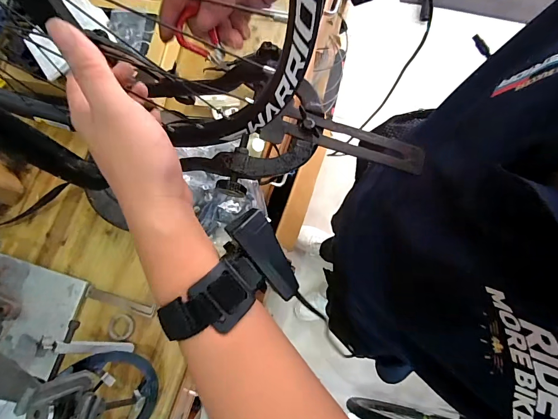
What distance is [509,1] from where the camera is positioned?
1.858 meters

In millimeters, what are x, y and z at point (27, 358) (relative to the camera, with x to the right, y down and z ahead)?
(-458, 271, 608)

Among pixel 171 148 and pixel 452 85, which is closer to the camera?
pixel 171 148

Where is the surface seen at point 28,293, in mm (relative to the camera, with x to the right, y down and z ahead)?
(-485, 162, 648)

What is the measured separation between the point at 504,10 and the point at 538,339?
92.80 inches

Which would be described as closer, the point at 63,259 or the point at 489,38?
the point at 63,259

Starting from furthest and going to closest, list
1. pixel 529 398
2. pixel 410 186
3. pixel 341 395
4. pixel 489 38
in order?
pixel 489 38
pixel 341 395
pixel 410 186
pixel 529 398

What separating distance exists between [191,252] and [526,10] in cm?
243.7

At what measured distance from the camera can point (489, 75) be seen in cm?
28.6

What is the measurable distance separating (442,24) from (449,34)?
0.224 ft

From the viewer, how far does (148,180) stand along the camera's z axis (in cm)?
20.2

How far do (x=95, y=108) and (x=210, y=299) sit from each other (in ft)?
0.432

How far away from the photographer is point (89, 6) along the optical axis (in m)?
0.655

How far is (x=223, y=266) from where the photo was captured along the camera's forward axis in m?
0.219

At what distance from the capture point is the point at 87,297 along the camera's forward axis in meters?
0.629

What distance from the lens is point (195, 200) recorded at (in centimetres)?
61.0

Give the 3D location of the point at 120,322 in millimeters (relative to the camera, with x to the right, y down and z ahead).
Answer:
(-297, 211, 626)

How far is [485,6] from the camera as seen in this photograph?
187.7cm

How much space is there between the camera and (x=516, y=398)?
0.607 feet

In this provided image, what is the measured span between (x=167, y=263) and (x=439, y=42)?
2.062 metres

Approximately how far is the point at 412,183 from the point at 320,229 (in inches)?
44.14

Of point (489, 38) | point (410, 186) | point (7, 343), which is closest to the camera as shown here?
point (410, 186)

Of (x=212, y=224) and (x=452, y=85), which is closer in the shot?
(x=212, y=224)
